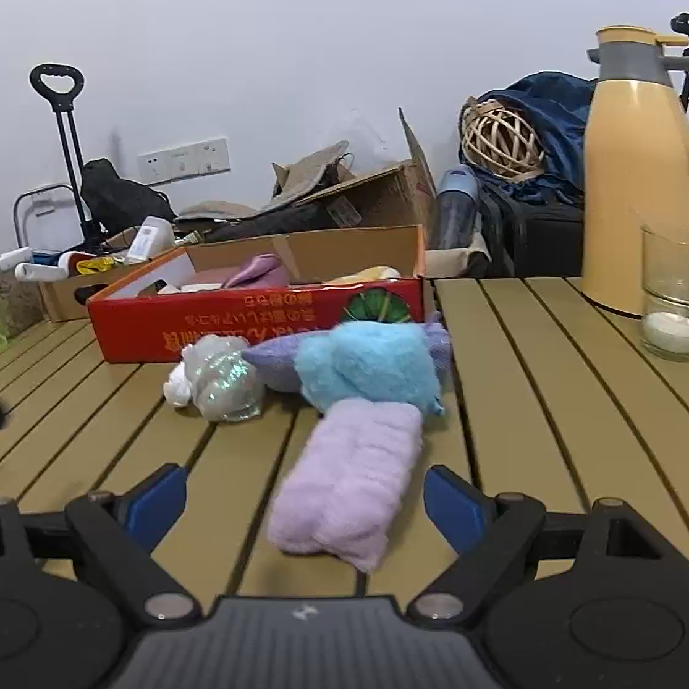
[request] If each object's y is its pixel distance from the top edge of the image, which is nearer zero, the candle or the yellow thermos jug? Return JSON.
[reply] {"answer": "the yellow thermos jug"}
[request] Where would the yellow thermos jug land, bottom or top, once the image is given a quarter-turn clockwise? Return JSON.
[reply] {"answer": "bottom"}
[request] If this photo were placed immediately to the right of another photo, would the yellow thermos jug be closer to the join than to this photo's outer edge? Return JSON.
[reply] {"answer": "no"}
